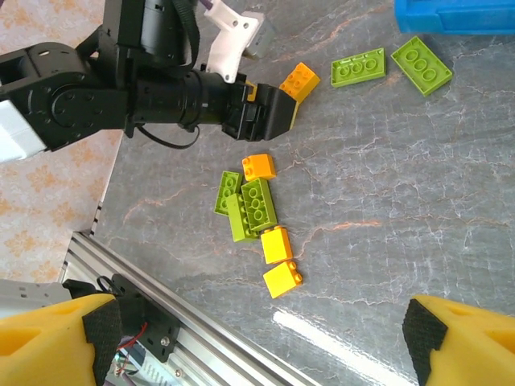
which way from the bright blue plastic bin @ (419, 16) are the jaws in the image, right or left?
left
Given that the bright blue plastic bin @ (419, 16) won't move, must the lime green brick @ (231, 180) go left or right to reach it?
right
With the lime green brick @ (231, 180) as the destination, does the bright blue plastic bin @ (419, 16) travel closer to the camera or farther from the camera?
farther
